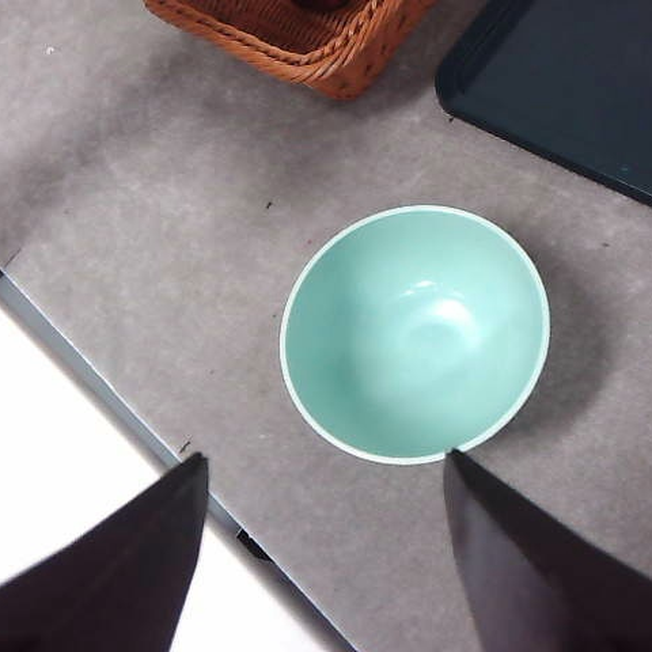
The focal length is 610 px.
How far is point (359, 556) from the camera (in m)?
0.295
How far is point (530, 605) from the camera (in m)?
0.082
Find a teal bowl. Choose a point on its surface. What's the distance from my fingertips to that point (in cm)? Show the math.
Where the fingertips would meet: at (328, 471), depth: about 12.3 cm
Teal bowl: at (414, 333), depth: about 31.4 cm
Forward = object depth - fingertip depth = 31.4 - 12.3 = 19.1 cm
Right of the fingertips: about 4.6 cm
Down from the fingertips: about -2.5 cm
Total distance = sqrt(forward^2 + right^2 + down^2) = sqrt(19.1^2 + 4.6^2 + (-2.5)^2) = 19.8 cm
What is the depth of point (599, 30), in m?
0.341
